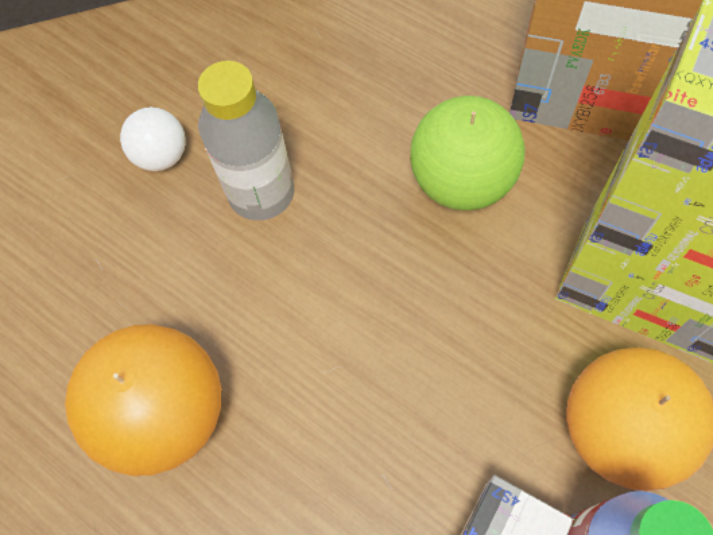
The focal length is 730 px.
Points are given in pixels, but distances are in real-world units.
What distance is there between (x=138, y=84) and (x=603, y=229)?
0.360 meters

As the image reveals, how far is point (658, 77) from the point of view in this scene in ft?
1.476

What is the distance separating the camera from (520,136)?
45.8cm

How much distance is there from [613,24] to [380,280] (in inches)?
8.11

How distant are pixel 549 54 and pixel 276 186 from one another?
189 millimetres

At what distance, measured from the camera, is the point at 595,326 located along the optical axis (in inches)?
18.06

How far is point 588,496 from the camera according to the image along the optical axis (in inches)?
16.45

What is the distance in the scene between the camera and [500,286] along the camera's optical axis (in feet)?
1.551

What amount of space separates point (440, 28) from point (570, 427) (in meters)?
0.318

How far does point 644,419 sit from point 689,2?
22.3cm

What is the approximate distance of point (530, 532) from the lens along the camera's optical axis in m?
0.375

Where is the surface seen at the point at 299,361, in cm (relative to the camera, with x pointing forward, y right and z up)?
(45.8, -3.6, -5.9)

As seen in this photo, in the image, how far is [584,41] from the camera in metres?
0.439

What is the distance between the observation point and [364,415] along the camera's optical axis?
44.3cm

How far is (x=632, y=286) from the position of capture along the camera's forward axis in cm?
40.9

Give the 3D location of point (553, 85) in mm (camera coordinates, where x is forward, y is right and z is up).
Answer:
(481, 129, 119)

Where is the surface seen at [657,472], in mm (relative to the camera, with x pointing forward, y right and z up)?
(368, 152, -104)

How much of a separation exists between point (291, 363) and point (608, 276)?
7.73 inches
